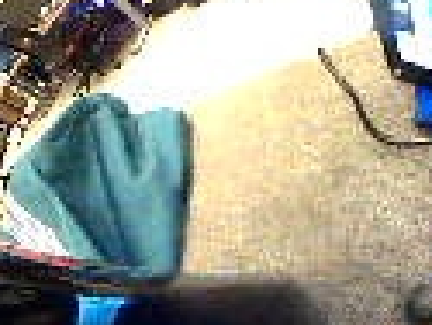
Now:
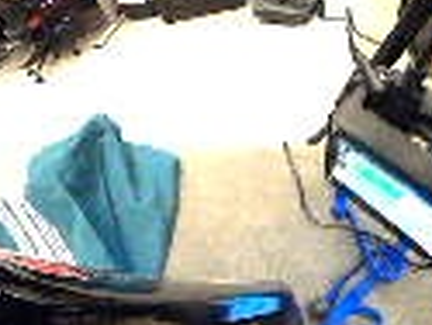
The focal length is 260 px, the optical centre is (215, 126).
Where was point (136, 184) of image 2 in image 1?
[134, 156]
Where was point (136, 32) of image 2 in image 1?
[167, 26]
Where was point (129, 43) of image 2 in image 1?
[162, 38]
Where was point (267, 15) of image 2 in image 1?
out of view
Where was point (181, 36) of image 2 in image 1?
[210, 12]
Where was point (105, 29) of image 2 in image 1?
[137, 34]
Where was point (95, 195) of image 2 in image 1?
[85, 181]
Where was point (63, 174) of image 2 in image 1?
[39, 161]
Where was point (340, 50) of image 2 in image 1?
out of view
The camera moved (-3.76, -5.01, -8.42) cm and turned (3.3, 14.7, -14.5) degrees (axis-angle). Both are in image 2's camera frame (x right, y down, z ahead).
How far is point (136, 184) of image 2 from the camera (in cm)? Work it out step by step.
In image 1: (134, 156)
Lens distortion: small
Corrected for the turn = (134, 156) rotated by (-3.3, -14.7, 14.5) degrees = (44, 143)
Parallax in x = 44 - 136 = -92 px
Pixels from centre = 44 - 215 = -171 px
Depth = (focal length * move right - pixels from centre * move ahead) / parallax = (260 * (-3.76) - (-171) * (-8.42)) / (-92) = (-977.6 - 1439.82) / (-92) = -2417.42 / (-92) = 26.3 cm
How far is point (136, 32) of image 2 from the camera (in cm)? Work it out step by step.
In image 1: (167, 26)
Lens distortion: too large to triangulate
Depth: about 179.0 cm
